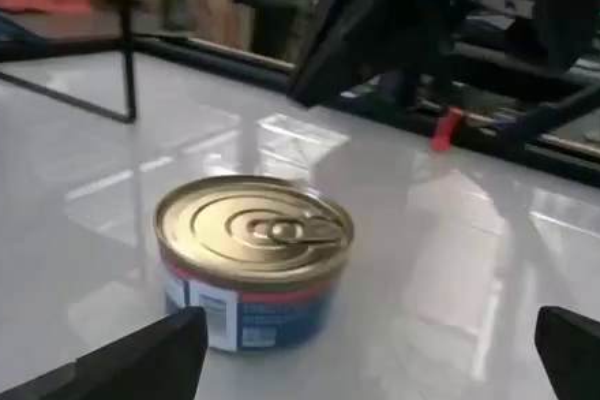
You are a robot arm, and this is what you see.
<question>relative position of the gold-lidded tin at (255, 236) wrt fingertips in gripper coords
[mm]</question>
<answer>left 41, up 0, forward 67</answer>
